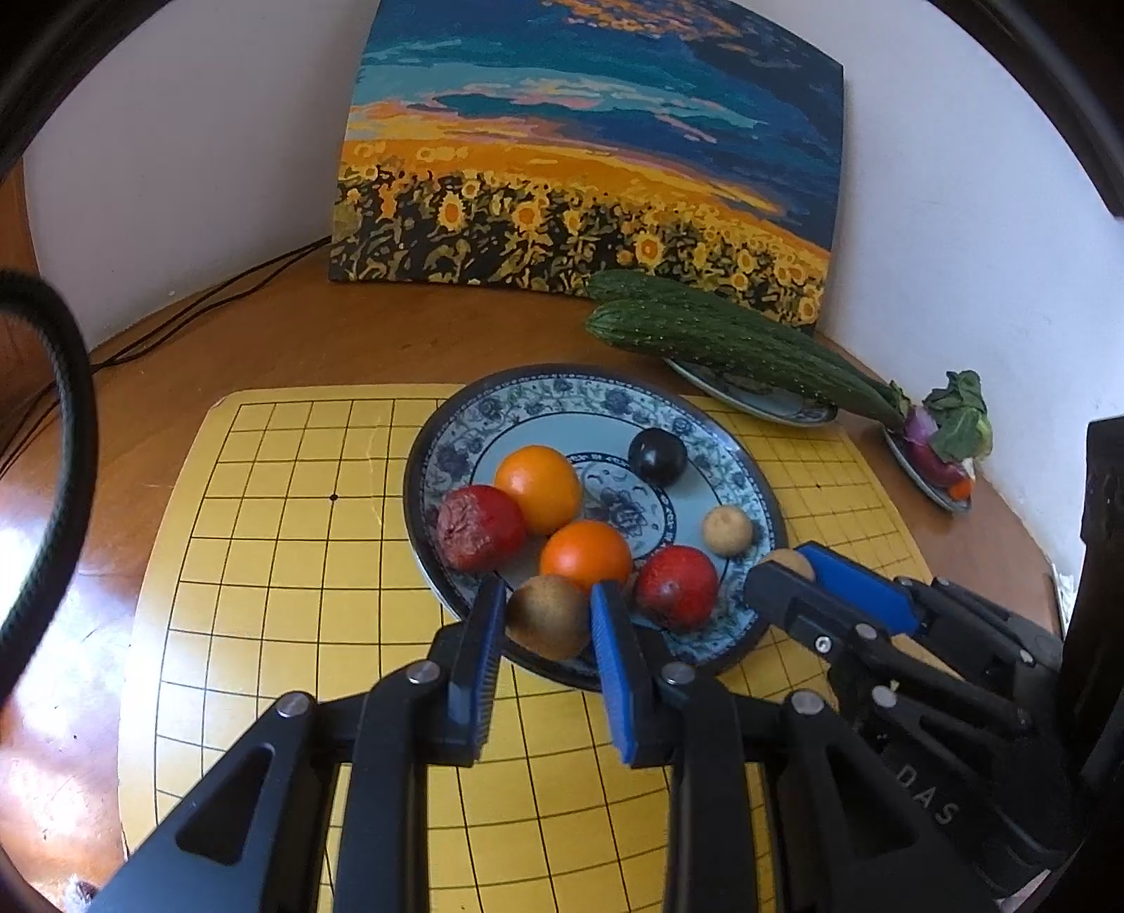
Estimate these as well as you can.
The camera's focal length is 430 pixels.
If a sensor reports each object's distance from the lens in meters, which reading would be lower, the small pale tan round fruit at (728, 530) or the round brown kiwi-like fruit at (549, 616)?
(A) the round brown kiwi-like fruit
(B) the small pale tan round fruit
A
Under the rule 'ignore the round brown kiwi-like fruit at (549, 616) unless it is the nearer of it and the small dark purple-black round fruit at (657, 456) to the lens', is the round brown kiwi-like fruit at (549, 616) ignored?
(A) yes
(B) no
B
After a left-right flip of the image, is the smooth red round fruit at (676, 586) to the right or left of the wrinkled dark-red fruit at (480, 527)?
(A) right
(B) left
B
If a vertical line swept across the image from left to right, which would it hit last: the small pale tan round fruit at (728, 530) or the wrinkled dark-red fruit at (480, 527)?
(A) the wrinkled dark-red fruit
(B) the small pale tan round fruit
B
